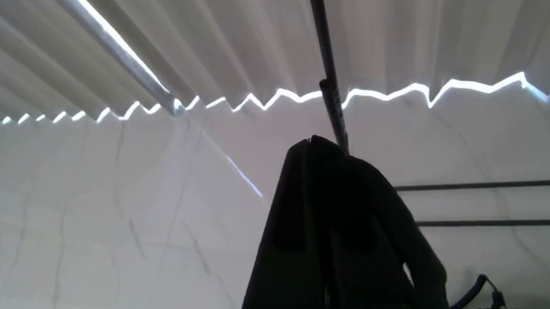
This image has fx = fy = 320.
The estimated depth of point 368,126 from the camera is 141 cm.
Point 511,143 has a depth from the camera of 120 cm.
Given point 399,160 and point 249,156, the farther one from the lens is point 249,156.
